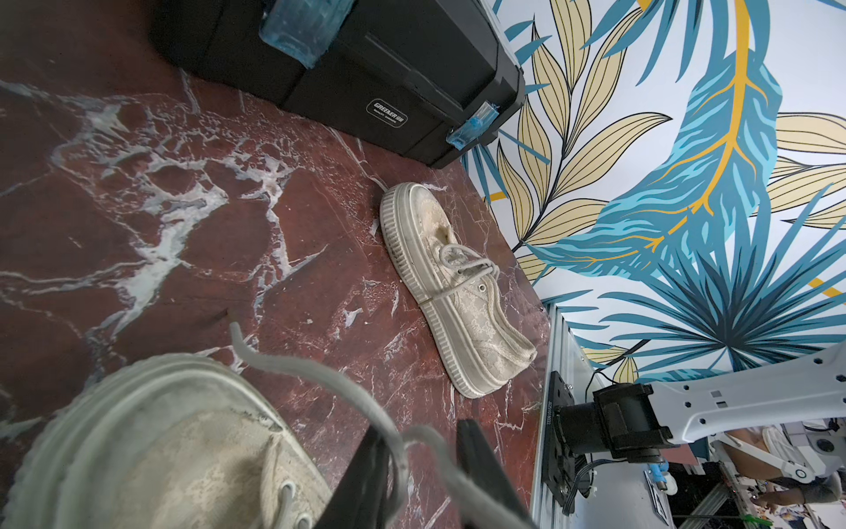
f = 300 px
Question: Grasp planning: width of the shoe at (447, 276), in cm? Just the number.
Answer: 9.7

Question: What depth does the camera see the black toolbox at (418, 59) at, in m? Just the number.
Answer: 0.296

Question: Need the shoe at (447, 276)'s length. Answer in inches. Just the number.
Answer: 9.3

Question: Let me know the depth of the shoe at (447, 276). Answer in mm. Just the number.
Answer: 325

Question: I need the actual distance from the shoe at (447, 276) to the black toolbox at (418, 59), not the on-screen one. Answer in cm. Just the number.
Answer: 20.9

